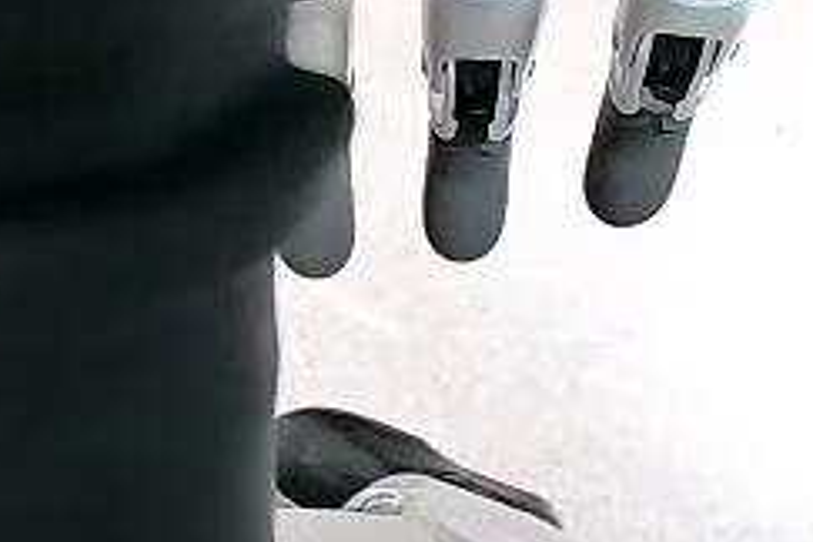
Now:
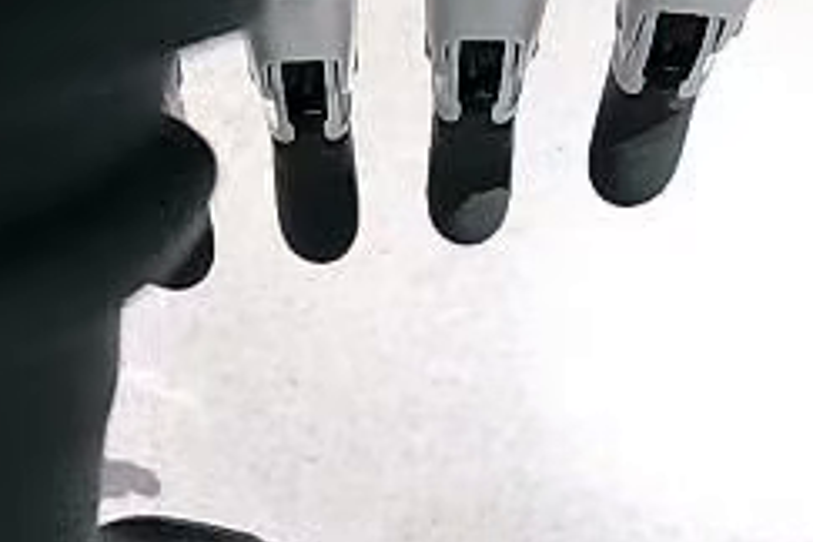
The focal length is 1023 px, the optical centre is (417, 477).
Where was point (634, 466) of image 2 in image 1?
[775, 432]
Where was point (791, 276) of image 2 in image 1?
out of view
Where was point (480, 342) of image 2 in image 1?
[656, 296]
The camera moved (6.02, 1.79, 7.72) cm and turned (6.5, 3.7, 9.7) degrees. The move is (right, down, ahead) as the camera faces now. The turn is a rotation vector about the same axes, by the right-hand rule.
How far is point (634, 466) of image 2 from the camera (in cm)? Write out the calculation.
Match in image 1: (775, 432)
Lens distortion: small
Corrected for the turn = (775, 432) rotated by (-6.5, -3.7, -9.7) degrees = (699, 494)
Disparity in x = 699 - 634 = 65 px
Pixels from centre = 699 - 417 = 282 px
Depth = (focal length * move right - pixels from centre * move ahead) / disparity = (1023 * 6.02 - 282 * 7.72) / 65 = (6158.46 - 2177.04) / 65 = 3981.42 / 65 = 61.3 cm
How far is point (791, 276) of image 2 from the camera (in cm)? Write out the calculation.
Match in image 1: out of view, so can't triangulate
Depth ≈ 60.4 cm
